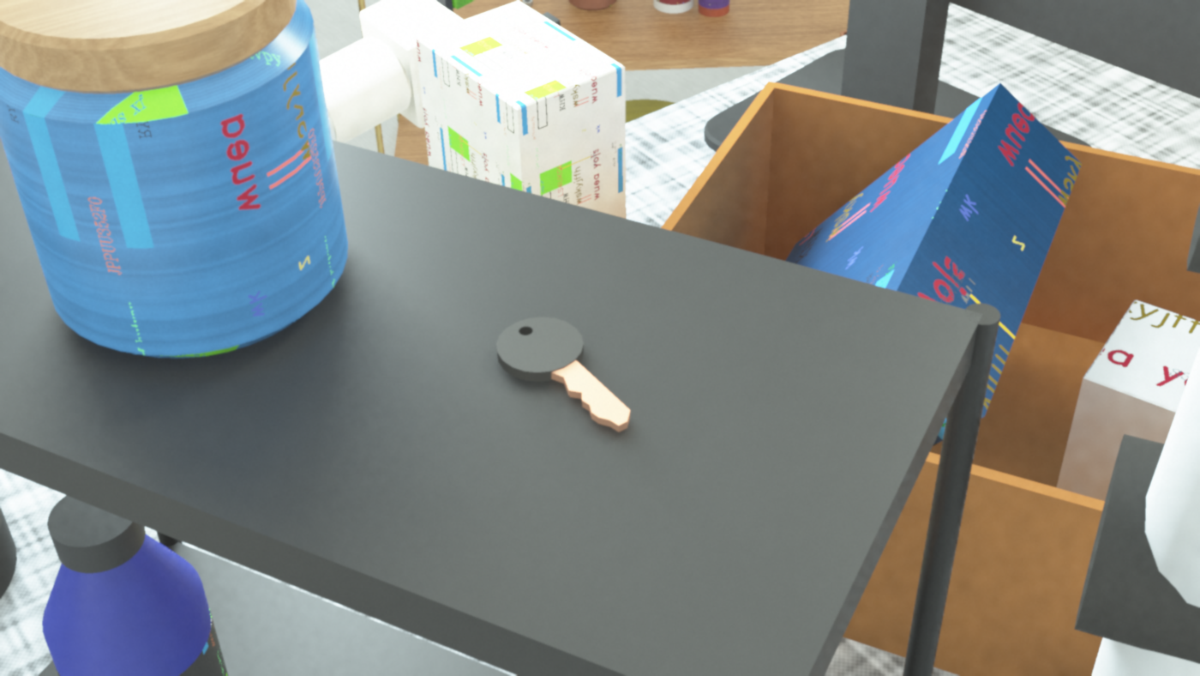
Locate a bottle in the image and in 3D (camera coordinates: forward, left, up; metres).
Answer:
(124, 601), at (0.516, 0.163, -0.091)

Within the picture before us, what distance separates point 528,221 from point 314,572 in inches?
5.71

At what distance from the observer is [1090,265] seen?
2.650 ft

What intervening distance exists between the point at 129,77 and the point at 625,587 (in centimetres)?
16.9

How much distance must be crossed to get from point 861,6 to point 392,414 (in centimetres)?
60.5

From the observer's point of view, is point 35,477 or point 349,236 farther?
point 349,236

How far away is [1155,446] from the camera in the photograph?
1.568ft

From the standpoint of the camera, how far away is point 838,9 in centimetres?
248.2

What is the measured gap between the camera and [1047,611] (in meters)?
0.617

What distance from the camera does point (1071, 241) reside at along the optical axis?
80.4cm

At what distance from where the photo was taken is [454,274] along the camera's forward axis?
445mm

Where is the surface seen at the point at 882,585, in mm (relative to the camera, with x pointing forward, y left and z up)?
(650, -122, -107)

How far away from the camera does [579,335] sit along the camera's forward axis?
0.416m

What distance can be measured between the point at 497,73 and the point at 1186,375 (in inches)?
13.91

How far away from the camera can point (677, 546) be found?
1.178 feet

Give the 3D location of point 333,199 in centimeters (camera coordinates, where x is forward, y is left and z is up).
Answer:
(42.4, 7.5, 3.9)

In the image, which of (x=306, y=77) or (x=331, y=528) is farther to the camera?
(x=306, y=77)
